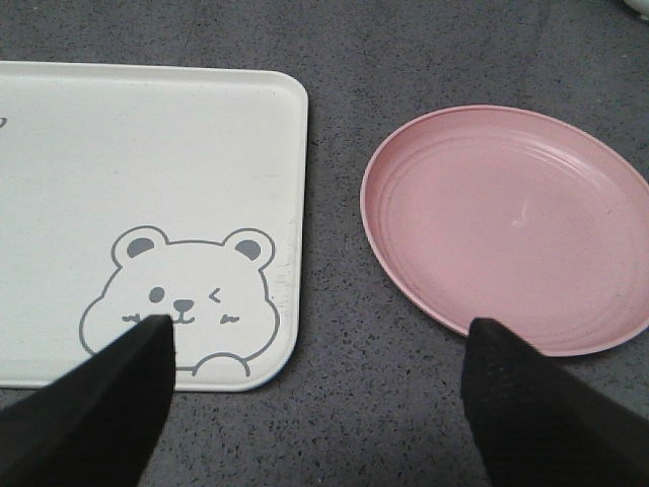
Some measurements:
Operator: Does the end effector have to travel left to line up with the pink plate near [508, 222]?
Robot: no
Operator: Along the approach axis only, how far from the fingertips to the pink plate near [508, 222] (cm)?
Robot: 22.3 cm
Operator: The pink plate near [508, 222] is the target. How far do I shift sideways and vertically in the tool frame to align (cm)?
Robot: right by 13.0 cm, then down by 5.1 cm
